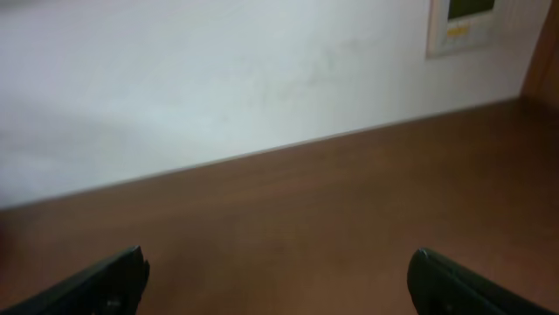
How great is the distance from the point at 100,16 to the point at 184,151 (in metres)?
0.292

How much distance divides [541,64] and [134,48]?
77.8cm

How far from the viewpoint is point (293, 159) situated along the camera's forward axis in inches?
23.38

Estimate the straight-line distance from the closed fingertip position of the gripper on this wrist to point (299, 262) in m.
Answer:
0.322

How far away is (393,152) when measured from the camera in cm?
54.5

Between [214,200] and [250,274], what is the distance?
0.184m

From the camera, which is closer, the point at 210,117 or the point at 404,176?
the point at 404,176

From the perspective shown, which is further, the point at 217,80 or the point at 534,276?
the point at 217,80

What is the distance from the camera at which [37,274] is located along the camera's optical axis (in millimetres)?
475

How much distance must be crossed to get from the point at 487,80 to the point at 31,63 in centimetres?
88.8

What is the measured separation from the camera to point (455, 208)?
0.413m

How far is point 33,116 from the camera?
561 mm

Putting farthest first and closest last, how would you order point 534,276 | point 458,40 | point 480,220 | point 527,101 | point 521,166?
point 527,101 → point 458,40 → point 521,166 → point 480,220 → point 534,276

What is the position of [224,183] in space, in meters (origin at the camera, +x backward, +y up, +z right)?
(-0.577, -0.054, -0.108)

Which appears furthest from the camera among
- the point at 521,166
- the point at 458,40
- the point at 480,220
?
the point at 458,40

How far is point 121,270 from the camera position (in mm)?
81

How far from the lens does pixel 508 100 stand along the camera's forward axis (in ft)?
2.003

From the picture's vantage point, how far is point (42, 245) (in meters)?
0.534

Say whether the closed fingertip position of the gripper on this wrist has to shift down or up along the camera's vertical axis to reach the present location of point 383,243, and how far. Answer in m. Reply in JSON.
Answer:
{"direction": "down", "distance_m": 0.085}

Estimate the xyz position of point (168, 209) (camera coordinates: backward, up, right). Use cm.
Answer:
(-54.5, -10.2, -21.0)

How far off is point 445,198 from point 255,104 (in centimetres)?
38.0

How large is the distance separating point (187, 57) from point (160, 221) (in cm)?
30.7

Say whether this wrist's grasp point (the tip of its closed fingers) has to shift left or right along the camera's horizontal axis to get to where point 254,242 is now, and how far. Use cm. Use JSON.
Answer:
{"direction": "left", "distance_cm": 3.5}

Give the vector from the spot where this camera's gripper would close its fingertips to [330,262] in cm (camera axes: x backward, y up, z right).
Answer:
(-29.0, -10.9, 7.3)

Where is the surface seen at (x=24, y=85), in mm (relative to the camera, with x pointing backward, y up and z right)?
(-527, 133, -475)

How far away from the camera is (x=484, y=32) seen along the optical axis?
53.1cm

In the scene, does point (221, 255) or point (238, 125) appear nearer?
point (221, 255)
